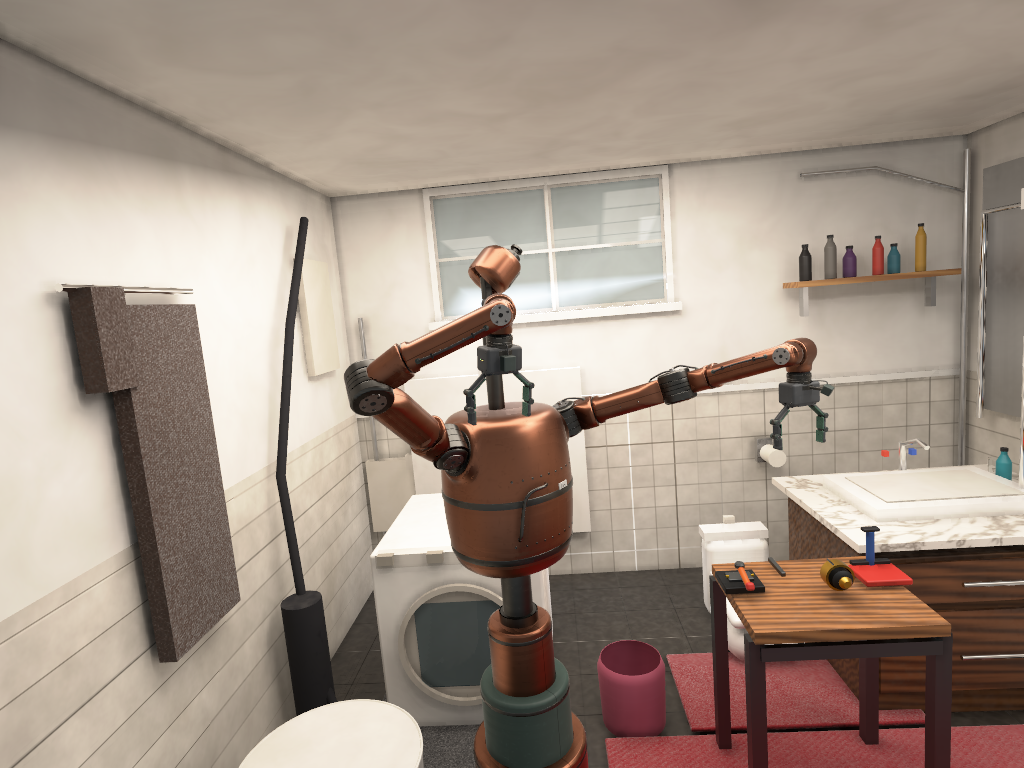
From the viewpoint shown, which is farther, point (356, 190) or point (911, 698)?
point (356, 190)

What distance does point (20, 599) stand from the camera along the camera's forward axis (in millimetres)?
1474

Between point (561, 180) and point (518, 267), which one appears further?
point (561, 180)

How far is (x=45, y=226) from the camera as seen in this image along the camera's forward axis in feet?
5.352

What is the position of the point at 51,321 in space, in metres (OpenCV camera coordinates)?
(-1.273, -0.173, 1.628)

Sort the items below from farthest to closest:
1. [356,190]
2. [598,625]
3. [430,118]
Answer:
[356,190]
[598,625]
[430,118]

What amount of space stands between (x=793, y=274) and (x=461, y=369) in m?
2.236

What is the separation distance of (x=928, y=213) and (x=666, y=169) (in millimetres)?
1650

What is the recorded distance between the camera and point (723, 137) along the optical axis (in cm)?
318.3

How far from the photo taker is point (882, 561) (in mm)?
2193

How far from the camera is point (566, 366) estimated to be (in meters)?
3.933

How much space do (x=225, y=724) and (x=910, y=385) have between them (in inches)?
165.99

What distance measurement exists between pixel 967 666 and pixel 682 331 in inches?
87.11

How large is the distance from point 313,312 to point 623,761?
105.09 inches

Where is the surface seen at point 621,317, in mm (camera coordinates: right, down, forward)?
(720, -437, 3868)

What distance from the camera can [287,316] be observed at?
114.06 inches

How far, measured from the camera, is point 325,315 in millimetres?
3506

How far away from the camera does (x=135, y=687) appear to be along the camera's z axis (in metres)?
1.837

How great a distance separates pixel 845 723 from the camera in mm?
2501

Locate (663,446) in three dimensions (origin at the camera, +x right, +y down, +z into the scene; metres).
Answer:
(1.022, 0.422, 3.970)

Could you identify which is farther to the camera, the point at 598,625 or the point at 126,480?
the point at 598,625

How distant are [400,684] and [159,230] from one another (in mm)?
2137

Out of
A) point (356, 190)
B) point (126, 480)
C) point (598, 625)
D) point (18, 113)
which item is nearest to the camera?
point (18, 113)
